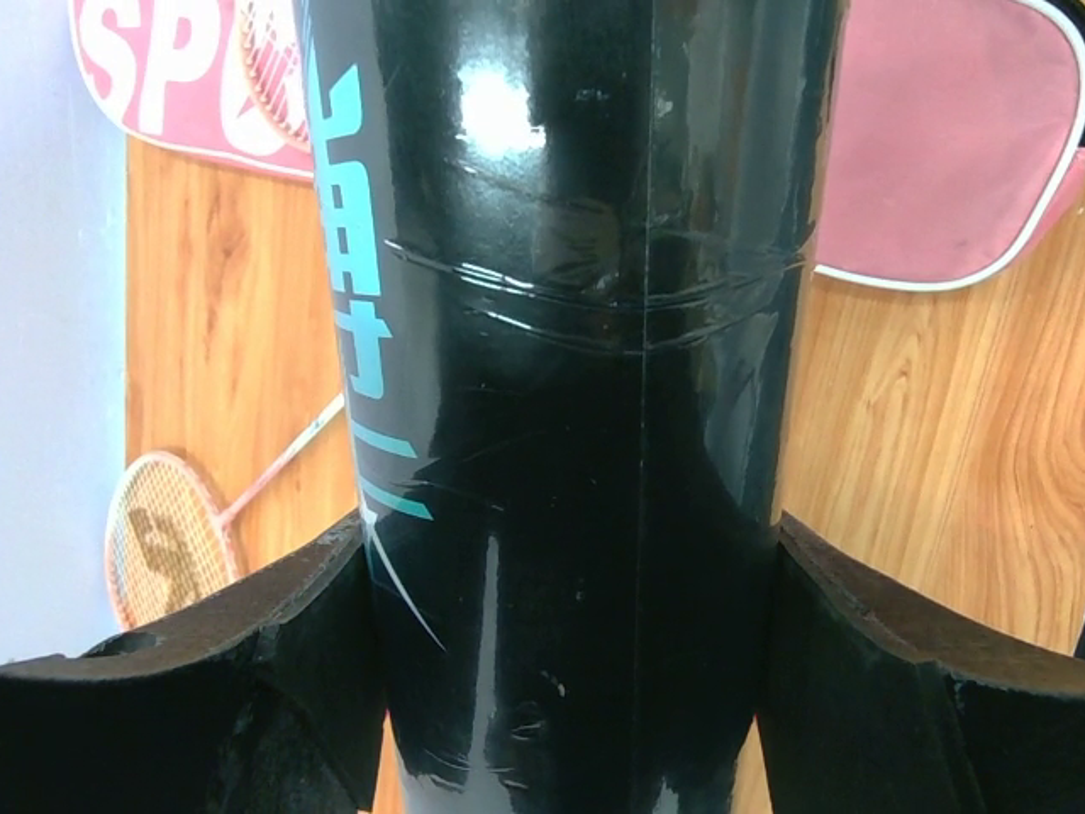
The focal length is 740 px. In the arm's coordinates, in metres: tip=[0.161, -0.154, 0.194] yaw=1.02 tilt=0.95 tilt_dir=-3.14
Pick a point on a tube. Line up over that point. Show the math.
Tube: at (568, 148)
Where the gripper would land: (845, 413)
Offset right in the picture ≈ 0.040 m, ignoring height (the point only appears left of the landing spot because of the viewpoint)
Offset up in the picture ≈ 0.053 m
Picture right, in the arm's axes = (cos(yaw), sin(yaw)) = (cos(1.02), sin(1.02)) = (0.523, 0.852)
Picture up, in the arm's axes = (-sin(yaw), cos(yaw)) = (-0.852, 0.523)
Move = offset right × picture right + offset up × picture up = 0.040 × (0.523, 0.852) + 0.053 × (-0.852, 0.523) = (-0.024, 0.062) m
New position = tip + move = (0.161, -0.154) + (-0.024, 0.062) = (0.137, -0.092) m
Distance to move = √((-0.024)² + 0.062²) = 0.066 m
Lined up before the move (within 0.02 m)? 0.066 ≥ 0.02, so no
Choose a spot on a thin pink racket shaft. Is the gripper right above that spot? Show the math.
Thin pink racket shaft: at (294, 448)
Where the gripper would land: (845, 413)
Offset right in the picture ≈ -0.364 m
Offset up in the picture ≈ -0.055 m
Picture right, in the arm's axes = (cos(yaw), sin(yaw)) = (cos(1.02), sin(1.02)) = (0.523, 0.852)
Picture up, in the arm's axes = (-sin(yaw), cos(yaw)) = (-0.852, 0.523)
Move = offset right × picture right + offset up × picture up = -0.364 × (0.523, 0.852) + (-0.055) × (-0.852, 0.523) = (-0.144, -0.339) m
New position = tip + move = (0.161, -0.154) + (-0.144, -0.339) = (0.017, -0.493) m
Distance to move = √((-0.144)² + (-0.339)²) = 0.368 m
Lined up (within 0.02 m)? 0.368 ≥ 0.02, so no
